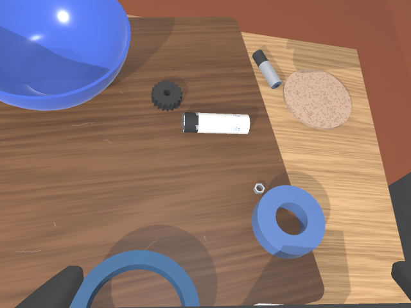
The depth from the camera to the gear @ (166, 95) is 392 mm.
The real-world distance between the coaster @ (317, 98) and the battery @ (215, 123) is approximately 141 mm.
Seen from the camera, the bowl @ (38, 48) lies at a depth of 399 mm.
